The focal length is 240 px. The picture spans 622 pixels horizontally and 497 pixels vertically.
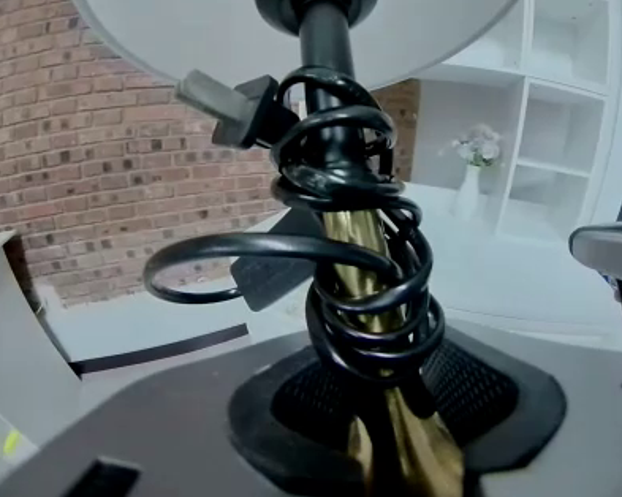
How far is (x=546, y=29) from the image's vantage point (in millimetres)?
330

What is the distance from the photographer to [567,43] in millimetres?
310

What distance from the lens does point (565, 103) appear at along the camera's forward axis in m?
0.40

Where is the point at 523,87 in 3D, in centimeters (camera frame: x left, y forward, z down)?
(-54.4, 37.1, -41.7)

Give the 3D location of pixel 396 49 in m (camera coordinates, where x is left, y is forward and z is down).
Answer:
(-0.040, 0.095, -0.107)

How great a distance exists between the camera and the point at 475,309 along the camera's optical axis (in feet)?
1.30

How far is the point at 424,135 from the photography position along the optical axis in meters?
1.16

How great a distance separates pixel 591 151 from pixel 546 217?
0.31 m

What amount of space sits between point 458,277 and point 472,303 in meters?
0.08

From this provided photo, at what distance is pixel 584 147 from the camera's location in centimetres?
36.7

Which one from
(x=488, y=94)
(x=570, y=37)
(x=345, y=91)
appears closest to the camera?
(x=345, y=91)

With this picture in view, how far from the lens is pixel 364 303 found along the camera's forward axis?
6.8 cm

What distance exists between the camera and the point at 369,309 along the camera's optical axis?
68 millimetres

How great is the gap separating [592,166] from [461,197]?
447mm

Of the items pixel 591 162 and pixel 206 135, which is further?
pixel 206 135

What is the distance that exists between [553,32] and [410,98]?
2.697 ft

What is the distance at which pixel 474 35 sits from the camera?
0.07 meters

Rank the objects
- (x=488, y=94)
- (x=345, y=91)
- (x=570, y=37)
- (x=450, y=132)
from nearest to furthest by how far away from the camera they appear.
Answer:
(x=345, y=91) → (x=570, y=37) → (x=488, y=94) → (x=450, y=132)

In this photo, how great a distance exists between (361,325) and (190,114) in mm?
1020

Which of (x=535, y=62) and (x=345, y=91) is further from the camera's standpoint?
(x=535, y=62)

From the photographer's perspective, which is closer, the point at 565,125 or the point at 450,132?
the point at 565,125

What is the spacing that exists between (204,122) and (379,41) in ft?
3.11

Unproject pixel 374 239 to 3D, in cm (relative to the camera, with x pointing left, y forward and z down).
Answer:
(-1.8, 7.0, -0.2)
